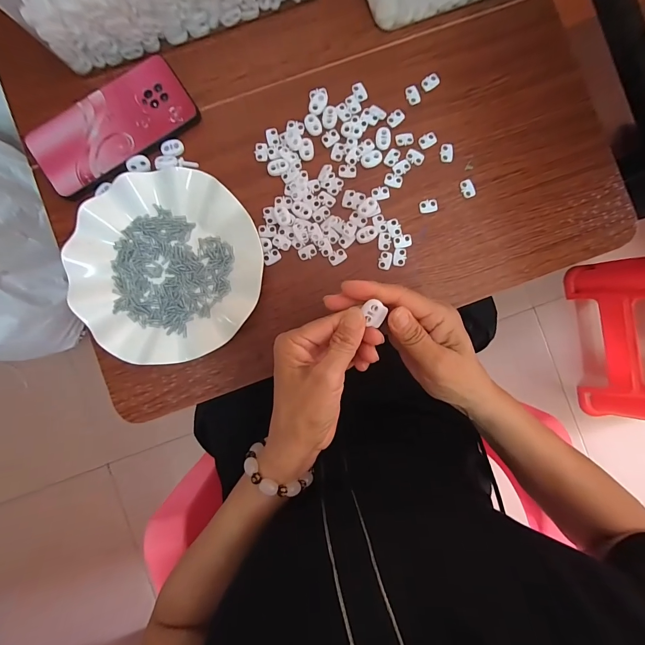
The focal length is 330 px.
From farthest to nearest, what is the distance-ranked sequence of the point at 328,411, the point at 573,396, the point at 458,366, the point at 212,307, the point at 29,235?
the point at 573,396
the point at 29,235
the point at 212,307
the point at 458,366
the point at 328,411

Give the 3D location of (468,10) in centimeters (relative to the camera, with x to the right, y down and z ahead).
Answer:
(15.5, -33.2, 34.8)

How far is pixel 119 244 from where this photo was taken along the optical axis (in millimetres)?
329

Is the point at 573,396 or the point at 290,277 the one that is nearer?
the point at 290,277

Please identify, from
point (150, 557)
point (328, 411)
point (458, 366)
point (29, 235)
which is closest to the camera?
point (328, 411)

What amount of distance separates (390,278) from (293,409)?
0.592 feet

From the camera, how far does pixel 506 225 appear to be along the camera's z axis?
354 millimetres

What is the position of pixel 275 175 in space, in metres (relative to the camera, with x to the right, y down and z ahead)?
(-0.049, -0.154, 0.343)

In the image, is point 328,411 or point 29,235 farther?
point 29,235

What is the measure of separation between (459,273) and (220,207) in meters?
0.257

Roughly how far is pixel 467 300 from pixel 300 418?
22.9 centimetres

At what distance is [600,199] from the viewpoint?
352 millimetres

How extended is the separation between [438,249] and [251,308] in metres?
0.206

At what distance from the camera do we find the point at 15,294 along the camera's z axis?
0.555 metres

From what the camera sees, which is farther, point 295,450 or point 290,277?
point 290,277

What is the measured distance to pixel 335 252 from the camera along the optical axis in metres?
0.343

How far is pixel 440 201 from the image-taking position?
348 mm

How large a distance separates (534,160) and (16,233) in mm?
749

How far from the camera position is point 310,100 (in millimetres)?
343

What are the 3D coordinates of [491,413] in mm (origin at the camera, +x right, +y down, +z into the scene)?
(142, 77, 277)

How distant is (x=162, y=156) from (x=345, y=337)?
0.274 m

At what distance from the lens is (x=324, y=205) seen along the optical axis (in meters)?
0.344

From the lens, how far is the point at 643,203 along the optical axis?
65.2 cm
